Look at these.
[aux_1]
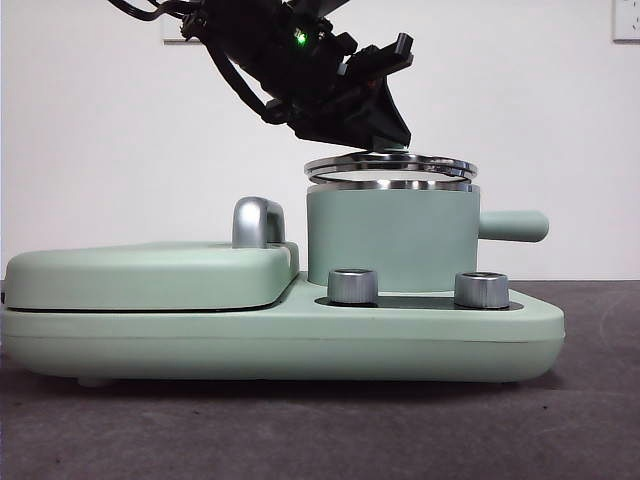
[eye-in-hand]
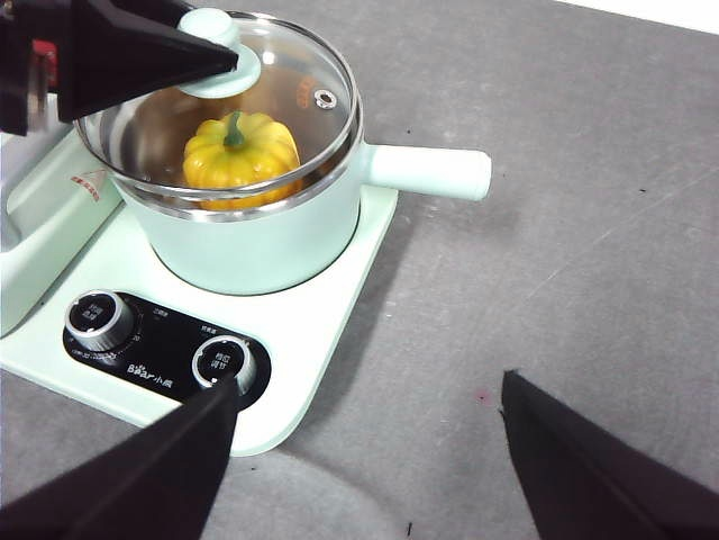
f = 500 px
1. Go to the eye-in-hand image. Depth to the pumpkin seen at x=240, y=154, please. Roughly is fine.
~335mm.
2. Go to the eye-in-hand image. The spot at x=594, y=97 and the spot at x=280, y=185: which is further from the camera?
The spot at x=594, y=97.
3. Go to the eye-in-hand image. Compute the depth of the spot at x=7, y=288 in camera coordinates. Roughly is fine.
~303mm.
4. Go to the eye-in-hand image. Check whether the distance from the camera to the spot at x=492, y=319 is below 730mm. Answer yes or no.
Yes.
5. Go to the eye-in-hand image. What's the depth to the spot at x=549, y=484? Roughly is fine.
~95mm.
